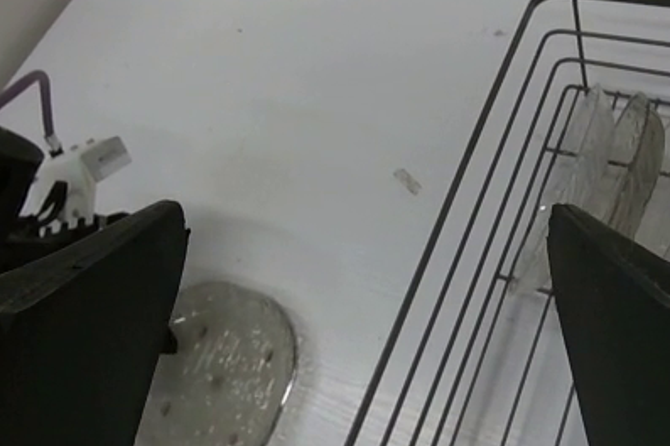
### With respect to the gripper, is the dish rack located at (466, 445) located on the left or on the right?
Measured against the claw, the dish rack located at (466, 445) lies right.

### how far forward must the claw go to be level with the dish rack located at (466, 445)
The gripper's remaining advance to be level with the dish rack located at (466, 445) is 4.0 centimeters.

